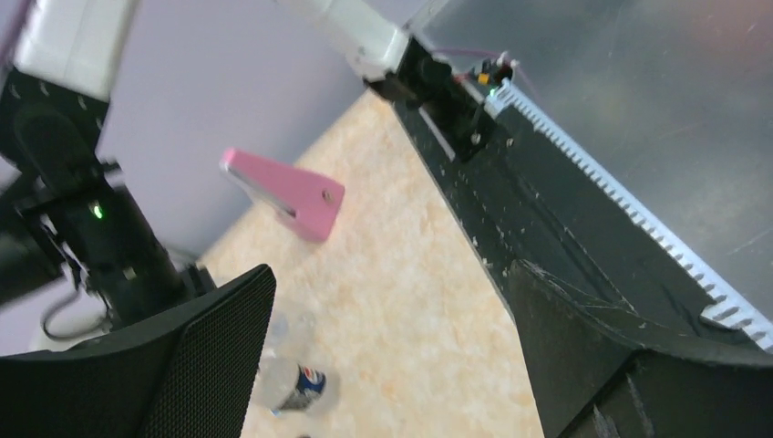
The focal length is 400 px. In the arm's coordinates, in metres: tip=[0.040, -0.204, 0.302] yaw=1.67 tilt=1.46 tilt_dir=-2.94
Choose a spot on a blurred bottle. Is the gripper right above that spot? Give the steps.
Blurred bottle: at (286, 384)
Spot straight below the gripper: (612, 377)
Gap right in the image ≈ -0.327 m
Gap up in the image ≈ 0.014 m
Image right, in the arm's axes = (cos(yaw), sin(yaw)) = (cos(1.67), sin(1.67)) = (-0.099, 0.995)
Image up, in the arm's axes = (-sin(yaw), cos(yaw)) = (-0.995, -0.099)
Move = gap right * image right + gap up * image up = -0.327 * (-0.099, 0.995) + 0.014 * (-0.995, -0.099) = (0.018, -0.327) m
Goal = tip + move = (0.040, -0.204) + (0.018, -0.327) = (0.058, -0.531) m
Distance to move = sqrt(0.018^2 + (-0.327)^2) = 0.327 m
Lined up (within 0.02 m)? 0.327 >= 0.02, so no
